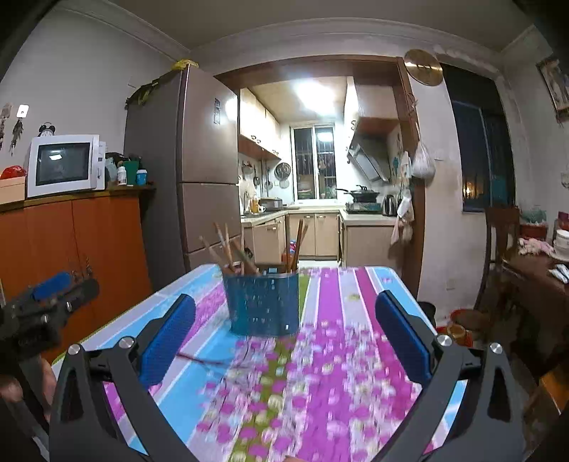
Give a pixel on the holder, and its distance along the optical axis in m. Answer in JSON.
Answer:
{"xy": [263, 305], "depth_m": 0.391}

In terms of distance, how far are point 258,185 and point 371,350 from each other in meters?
3.356

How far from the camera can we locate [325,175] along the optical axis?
11.980 feet

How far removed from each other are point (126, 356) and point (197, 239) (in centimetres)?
108.2

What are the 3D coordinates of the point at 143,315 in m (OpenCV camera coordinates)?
(-0.379, 0.214, 0.464)

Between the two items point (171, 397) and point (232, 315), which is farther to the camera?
point (232, 315)

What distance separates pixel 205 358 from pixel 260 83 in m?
2.033

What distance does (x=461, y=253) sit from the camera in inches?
50.64

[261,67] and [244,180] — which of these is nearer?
[261,67]

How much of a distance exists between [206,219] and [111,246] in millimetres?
536

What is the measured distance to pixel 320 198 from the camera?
12.245 feet

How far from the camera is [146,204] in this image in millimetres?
1047

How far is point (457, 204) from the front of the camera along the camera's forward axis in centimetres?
123.7

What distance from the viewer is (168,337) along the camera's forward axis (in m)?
0.082

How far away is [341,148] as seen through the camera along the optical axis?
11.262ft

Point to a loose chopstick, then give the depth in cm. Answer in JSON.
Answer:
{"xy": [202, 360], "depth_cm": 33.0}

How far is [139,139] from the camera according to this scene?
101.6 cm

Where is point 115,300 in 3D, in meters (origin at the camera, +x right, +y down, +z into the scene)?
(-0.797, 0.307, 0.754)

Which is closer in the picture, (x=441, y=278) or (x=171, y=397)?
(x=171, y=397)
